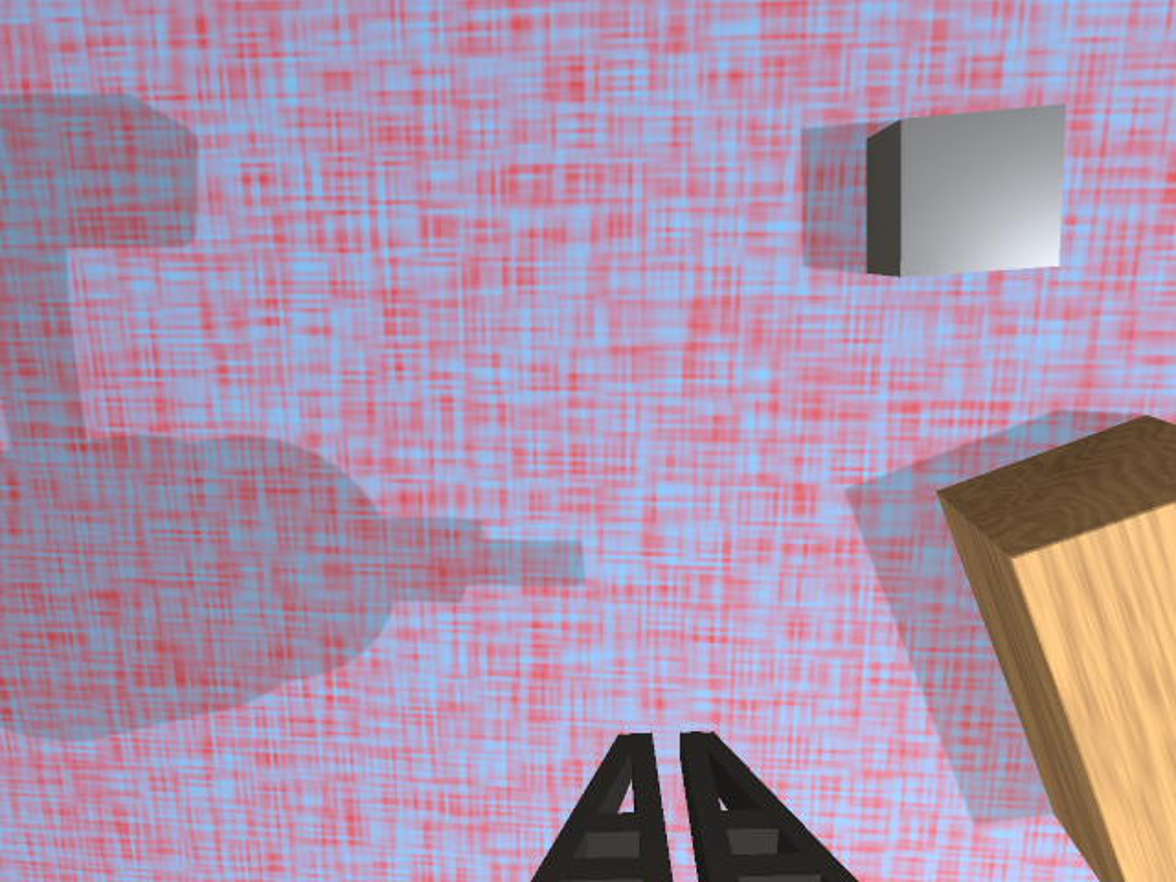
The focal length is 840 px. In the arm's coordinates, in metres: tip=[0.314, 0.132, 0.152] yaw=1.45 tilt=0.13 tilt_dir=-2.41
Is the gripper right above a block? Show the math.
Block: at (1086, 631)
Spot straight below the gripper: (667, 528)
Gap right in the image: about 0.081 m
Gap up in the image: about -0.004 m
Image right, in the arm's axes = (cos(yaw), sin(yaw)) = (cos(1.45), sin(1.45)) = (0.121, 0.993)
Image up, in the arm's axes = (-sin(yaw), cos(yaw)) = (-0.993, 0.121)
Move = gap right * image right + gap up * image up = 0.081 * (0.121, 0.993) + (-0.004) * (-0.993, 0.121) = (0.014, 0.080) m
Target = tip + move = (0.314, 0.132) + (0.014, 0.080) = (0.328, 0.212) m
Distance to move = sqrt(0.014^2 + 0.080^2) = 0.081 m
Lined up (within 0.02 m)? 0.081 >= 0.02, so no
